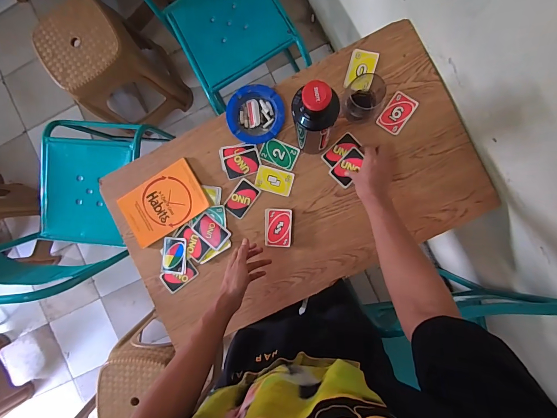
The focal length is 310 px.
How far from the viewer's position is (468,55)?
560 mm

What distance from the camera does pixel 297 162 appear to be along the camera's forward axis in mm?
699

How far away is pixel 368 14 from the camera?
83.4 centimetres

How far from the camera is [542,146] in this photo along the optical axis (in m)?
0.491

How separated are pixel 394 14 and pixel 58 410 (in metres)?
2.102

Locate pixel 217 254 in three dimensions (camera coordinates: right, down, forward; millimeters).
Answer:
(-142, 106, 712)

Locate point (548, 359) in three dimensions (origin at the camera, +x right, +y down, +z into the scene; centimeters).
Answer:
(66.6, 37.2, 75.9)

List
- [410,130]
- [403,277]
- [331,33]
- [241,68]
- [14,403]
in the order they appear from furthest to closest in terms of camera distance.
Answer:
1. [14,403]
2. [331,33]
3. [241,68]
4. [410,130]
5. [403,277]

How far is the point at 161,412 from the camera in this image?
392mm

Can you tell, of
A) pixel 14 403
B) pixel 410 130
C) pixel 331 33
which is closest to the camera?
pixel 410 130

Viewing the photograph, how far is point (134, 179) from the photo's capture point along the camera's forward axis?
723 millimetres

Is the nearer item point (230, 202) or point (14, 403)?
point (230, 202)

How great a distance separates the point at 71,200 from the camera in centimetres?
100.6

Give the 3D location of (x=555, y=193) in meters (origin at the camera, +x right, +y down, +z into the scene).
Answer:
(0.456, -0.026, 0.506)

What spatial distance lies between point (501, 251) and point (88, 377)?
174.1 cm

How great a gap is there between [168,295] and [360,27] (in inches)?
36.19

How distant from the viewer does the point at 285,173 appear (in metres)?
0.702

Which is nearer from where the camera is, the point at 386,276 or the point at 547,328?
the point at 386,276

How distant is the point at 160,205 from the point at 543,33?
2.423ft

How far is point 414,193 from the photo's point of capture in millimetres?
668

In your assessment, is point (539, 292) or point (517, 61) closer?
point (517, 61)

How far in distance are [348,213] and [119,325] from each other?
4.167 ft

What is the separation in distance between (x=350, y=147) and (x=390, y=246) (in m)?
0.273
